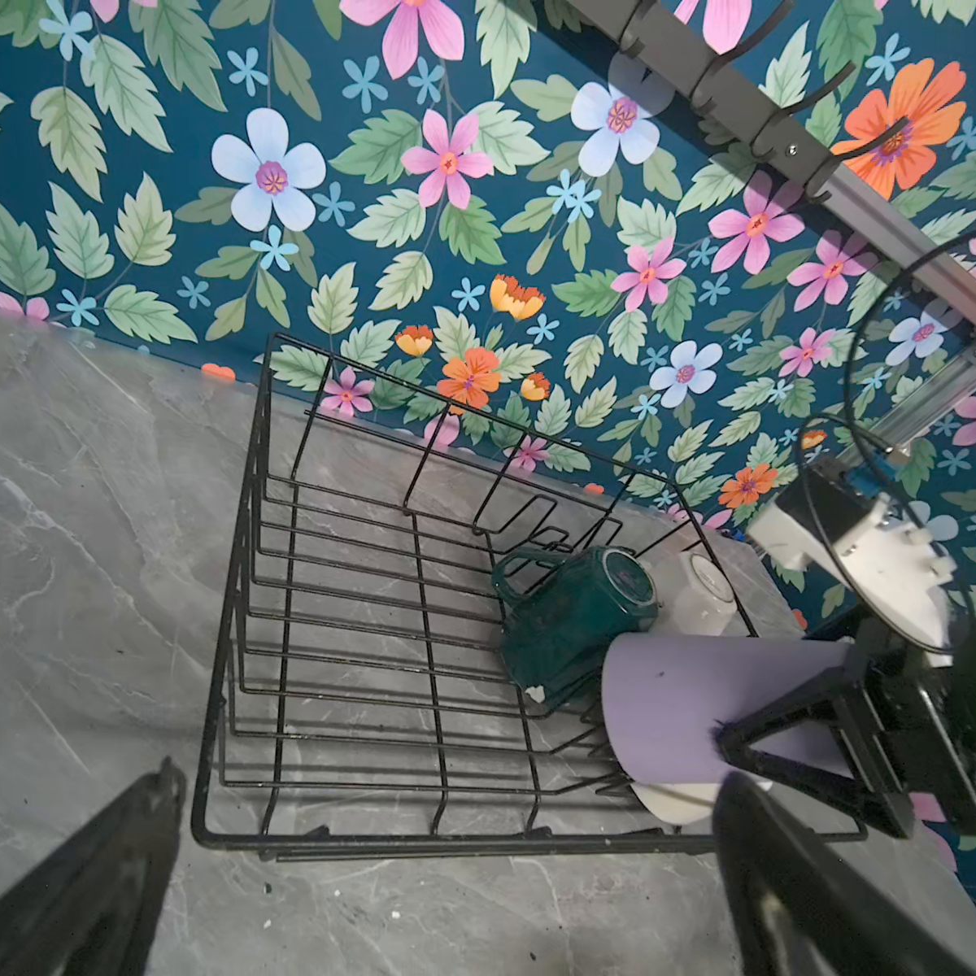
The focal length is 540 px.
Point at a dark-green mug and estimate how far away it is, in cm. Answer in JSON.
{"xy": [595, 601], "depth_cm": 38.9}
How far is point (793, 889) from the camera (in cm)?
6.4
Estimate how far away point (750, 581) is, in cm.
79.6
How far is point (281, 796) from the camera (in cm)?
32.9
